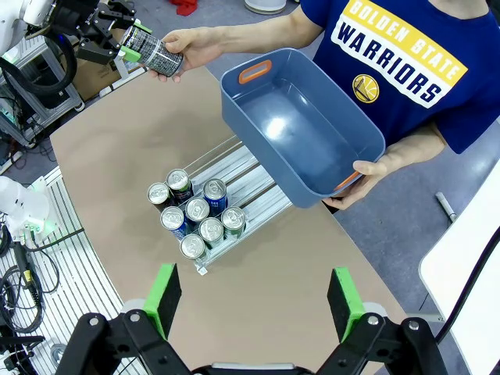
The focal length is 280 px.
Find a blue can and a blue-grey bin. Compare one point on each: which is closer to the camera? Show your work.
Blue can: pixel (214, 187), depth ≈ 61.5 cm
Blue-grey bin: pixel (302, 128), depth ≈ 55.5 cm
Depths: 55.5 < 61.5
Closer: blue-grey bin
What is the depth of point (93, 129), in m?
0.810
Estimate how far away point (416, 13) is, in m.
0.357
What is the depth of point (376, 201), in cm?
174.2
